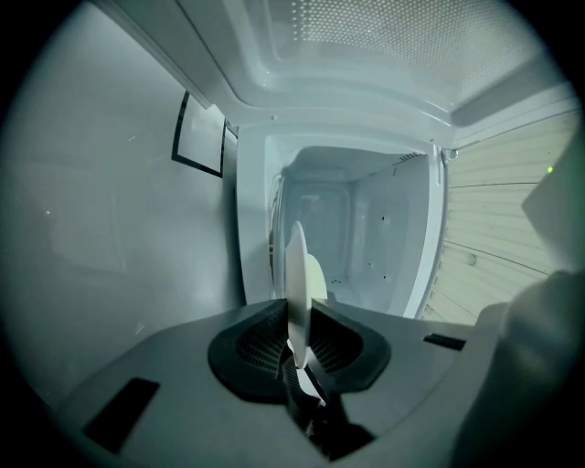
The camera is separated from the dish at (297,266) by 9.8 centimeters.
Point (355,319) is at a depth of 6.6 centimeters.
The scene depth at point (362,318) is 6.6 centimeters.
Looking through the camera, point (237,324) is about 6.4 centimeters away.
Measured from the camera, point (323,218) sits behind point (254,326) by 31.4 centimeters.
